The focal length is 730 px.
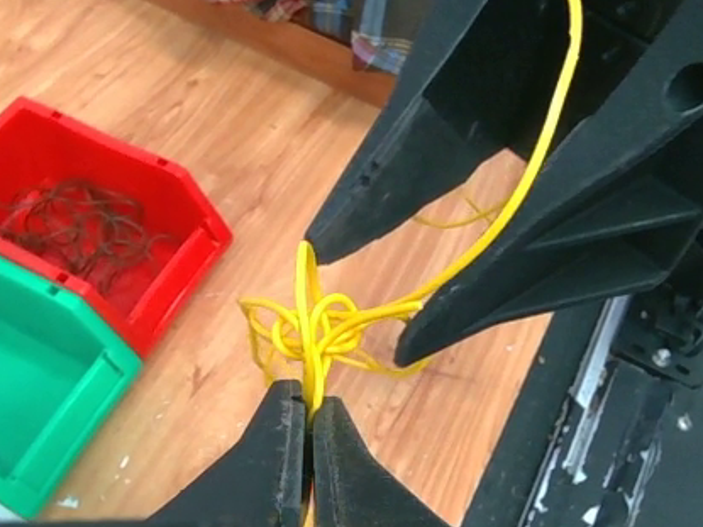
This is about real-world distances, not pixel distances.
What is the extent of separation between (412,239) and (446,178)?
15.77 inches

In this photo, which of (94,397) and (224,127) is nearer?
(94,397)

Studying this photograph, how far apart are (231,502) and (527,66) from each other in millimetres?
146

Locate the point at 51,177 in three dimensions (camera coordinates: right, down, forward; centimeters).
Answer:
(-23.1, -6.6, 55.5)

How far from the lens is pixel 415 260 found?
588 mm

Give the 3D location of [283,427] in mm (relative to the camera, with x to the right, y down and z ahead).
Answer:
(-11, 27, 117)

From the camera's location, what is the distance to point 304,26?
0.647 metres

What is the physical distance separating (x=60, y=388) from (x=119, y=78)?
0.303 m

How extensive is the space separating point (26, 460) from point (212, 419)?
0.408 ft

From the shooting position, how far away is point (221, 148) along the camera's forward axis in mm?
626

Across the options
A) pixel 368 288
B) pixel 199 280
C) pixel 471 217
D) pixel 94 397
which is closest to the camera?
pixel 94 397

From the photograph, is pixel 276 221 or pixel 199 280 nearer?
pixel 199 280

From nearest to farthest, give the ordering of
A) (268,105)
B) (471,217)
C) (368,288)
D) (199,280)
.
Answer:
(199,280), (368,288), (471,217), (268,105)

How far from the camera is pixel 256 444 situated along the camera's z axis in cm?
10.8

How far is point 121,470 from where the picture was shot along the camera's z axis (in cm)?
46.1

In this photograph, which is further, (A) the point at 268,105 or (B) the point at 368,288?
(A) the point at 268,105

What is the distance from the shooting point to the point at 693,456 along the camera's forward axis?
1.709 ft

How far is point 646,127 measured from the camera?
0.144 metres

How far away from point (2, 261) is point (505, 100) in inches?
14.23

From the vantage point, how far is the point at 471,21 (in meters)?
0.166

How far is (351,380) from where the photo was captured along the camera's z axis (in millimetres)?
522

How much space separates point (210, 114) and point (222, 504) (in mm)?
593

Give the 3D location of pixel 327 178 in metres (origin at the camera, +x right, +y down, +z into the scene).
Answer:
(-0.021, -0.070, 0.624)
